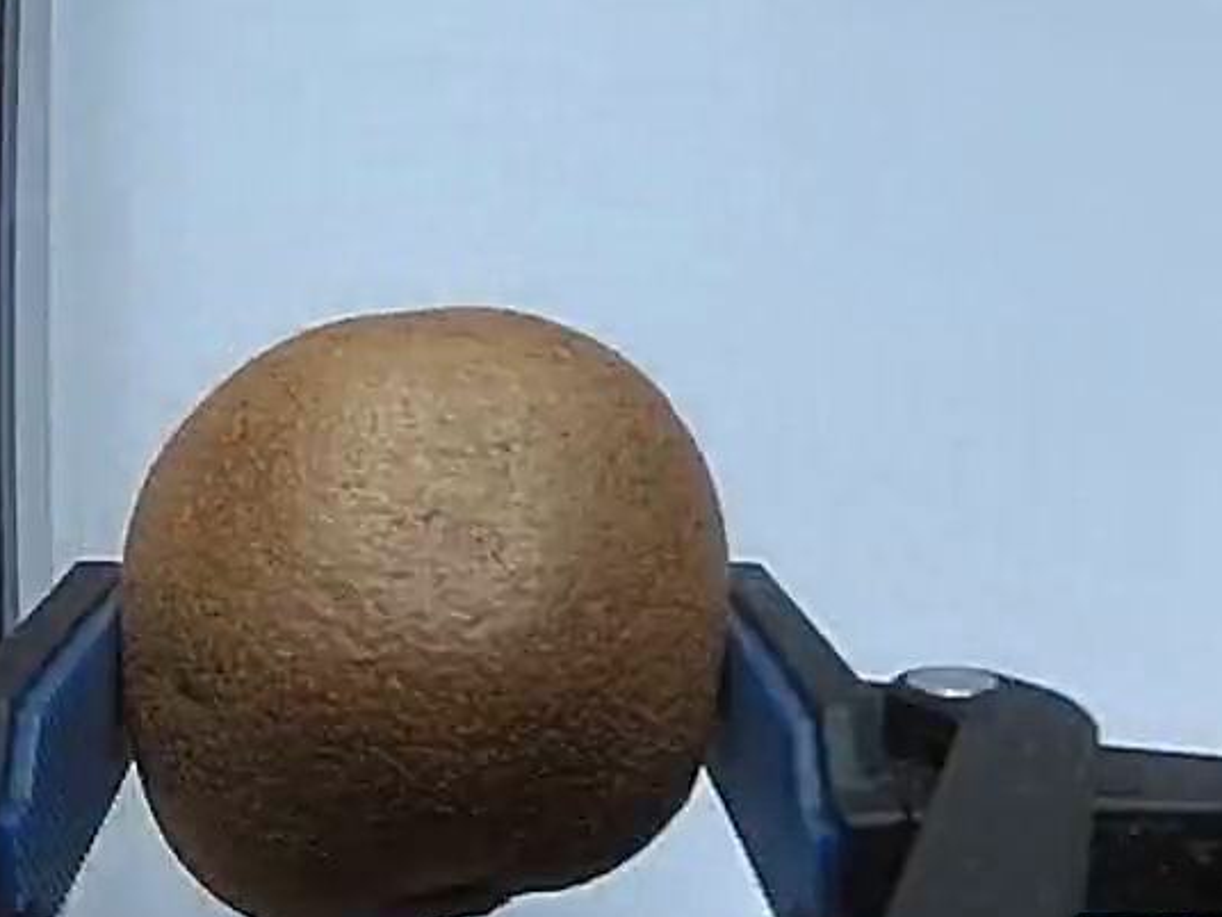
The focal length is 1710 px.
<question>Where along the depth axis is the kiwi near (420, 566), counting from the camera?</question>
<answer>Its depth is about 12 cm.</answer>
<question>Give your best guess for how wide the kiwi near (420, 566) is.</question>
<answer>Looks like 5 cm.</answer>
